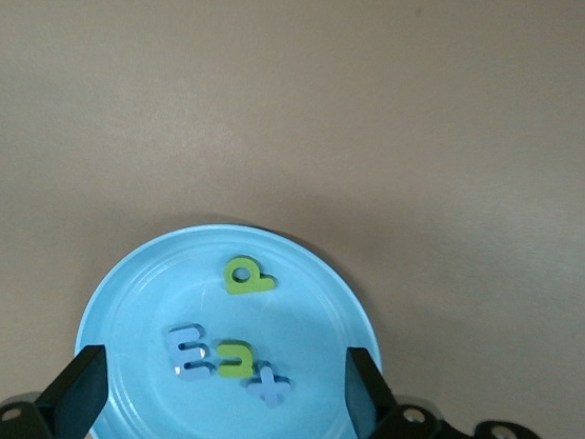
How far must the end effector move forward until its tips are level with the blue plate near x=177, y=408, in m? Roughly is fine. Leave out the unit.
0.12
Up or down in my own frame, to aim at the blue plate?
down
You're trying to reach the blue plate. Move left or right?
left
